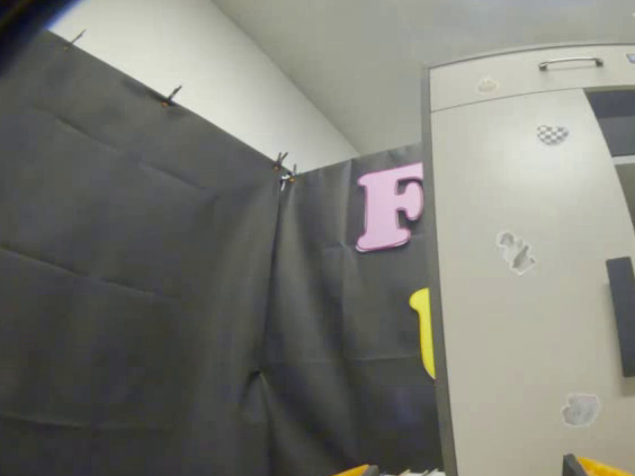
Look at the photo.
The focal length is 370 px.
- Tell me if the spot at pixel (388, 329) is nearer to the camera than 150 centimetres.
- yes
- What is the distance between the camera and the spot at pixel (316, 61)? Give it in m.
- 2.411 metres
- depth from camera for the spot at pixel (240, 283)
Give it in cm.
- 119.5 centimetres
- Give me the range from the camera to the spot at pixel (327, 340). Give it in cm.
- 107.1 centimetres
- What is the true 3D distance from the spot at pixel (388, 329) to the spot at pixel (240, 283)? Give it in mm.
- 527 millimetres
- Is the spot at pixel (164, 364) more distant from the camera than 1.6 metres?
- no
